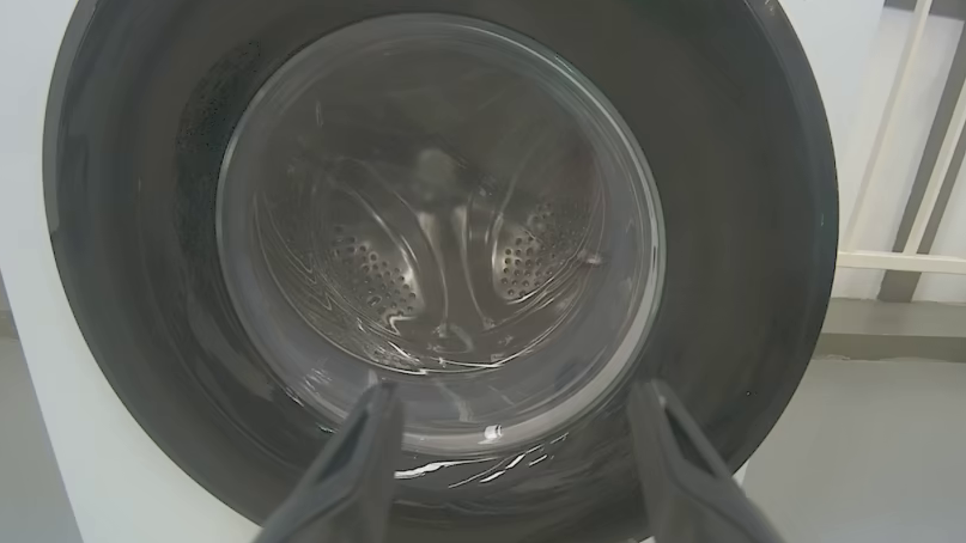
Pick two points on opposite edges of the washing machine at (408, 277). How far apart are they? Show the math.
Actual span ≈ 56.6 cm
Opposite edges: (4, 277), (831, 277)
Apparent span = 831 - 4 = 827 px
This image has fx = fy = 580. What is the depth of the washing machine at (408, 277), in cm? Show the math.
Distance = focal length · actual span / apparent span = 580 · 56.6 / 827 = 39.7 cm
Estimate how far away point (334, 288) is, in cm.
45.5
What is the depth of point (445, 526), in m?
0.477
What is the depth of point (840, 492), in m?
1.019
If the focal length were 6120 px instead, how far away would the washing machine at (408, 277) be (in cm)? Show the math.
Distance = focal length · actual span / apparent span = 6120 · 56.6 / 827 = 418.9 cm
